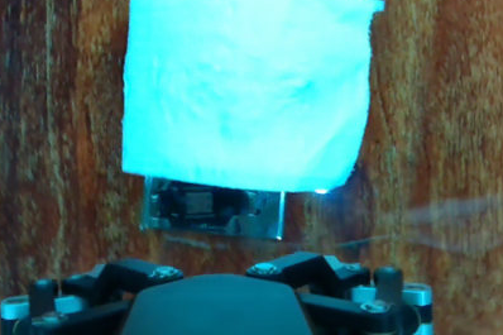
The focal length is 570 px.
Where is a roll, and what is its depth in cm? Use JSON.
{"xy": [245, 76], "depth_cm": 28.8}
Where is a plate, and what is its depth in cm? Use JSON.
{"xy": [169, 211], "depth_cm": 38.9}
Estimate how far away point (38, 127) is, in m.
0.39
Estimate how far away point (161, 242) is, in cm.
39.4
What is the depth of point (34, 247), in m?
0.38
